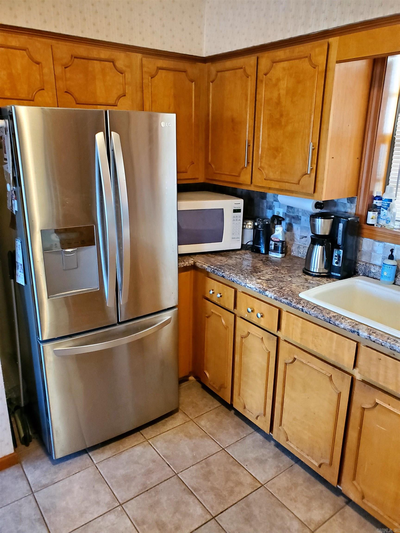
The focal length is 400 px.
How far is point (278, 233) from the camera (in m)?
2.544
